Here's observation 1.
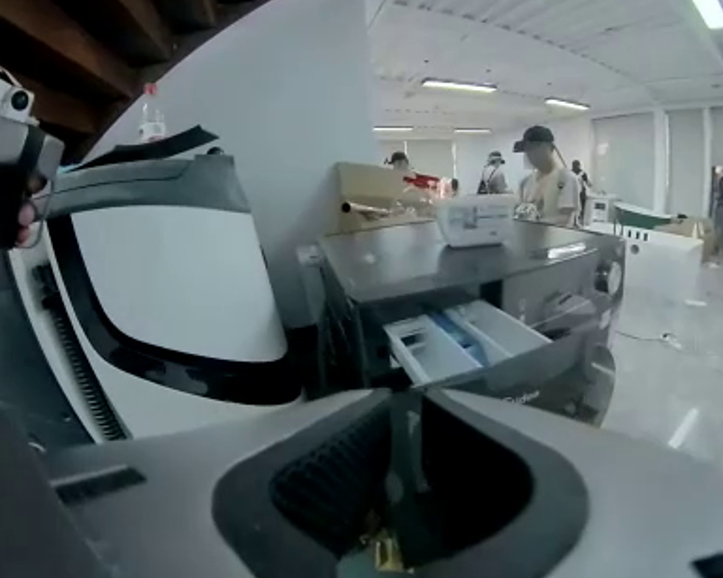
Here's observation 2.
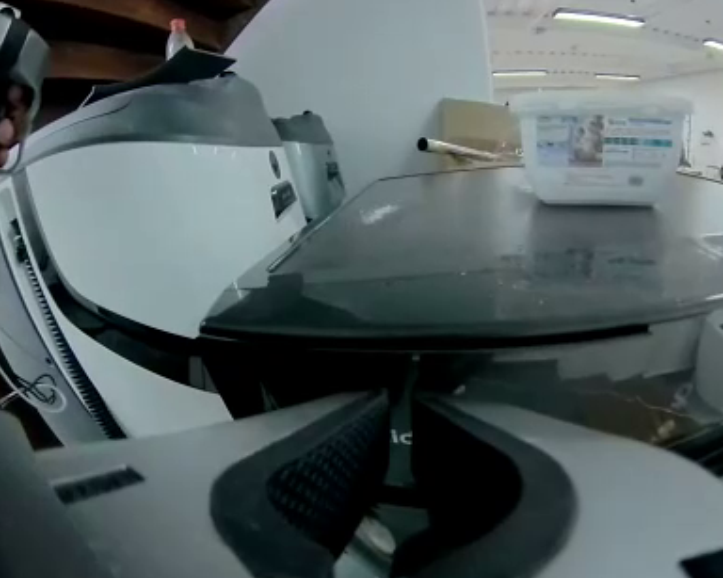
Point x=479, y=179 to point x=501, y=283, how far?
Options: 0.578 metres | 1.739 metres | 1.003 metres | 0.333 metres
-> 0.333 metres
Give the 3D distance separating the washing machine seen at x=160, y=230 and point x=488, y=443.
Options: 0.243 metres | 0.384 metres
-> 0.384 metres
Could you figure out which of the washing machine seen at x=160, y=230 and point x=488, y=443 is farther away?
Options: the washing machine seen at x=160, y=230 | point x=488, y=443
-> the washing machine seen at x=160, y=230
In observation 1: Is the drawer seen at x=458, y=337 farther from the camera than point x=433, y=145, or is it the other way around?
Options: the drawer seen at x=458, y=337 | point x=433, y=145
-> point x=433, y=145
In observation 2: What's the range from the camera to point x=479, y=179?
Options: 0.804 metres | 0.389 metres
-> 0.389 metres
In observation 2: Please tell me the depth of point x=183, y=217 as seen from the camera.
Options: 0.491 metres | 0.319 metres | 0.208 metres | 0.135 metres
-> 0.319 metres
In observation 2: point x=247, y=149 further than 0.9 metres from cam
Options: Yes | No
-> No
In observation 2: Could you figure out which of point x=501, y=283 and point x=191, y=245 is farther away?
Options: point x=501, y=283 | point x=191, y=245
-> point x=191, y=245
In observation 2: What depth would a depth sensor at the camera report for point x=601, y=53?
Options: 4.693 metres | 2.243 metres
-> 2.243 metres
